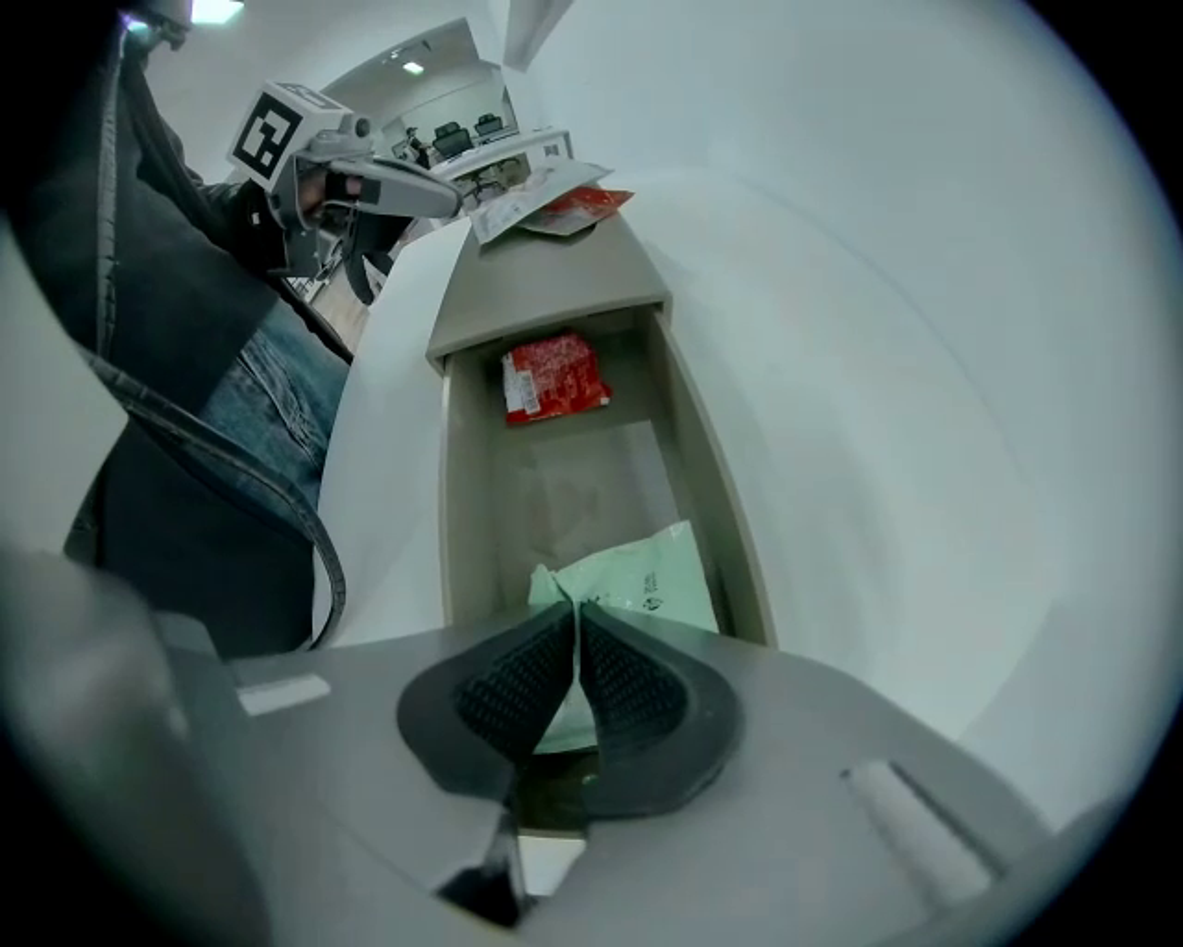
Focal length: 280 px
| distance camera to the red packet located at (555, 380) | 6.1 in |
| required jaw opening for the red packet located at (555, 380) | 2.2 in |
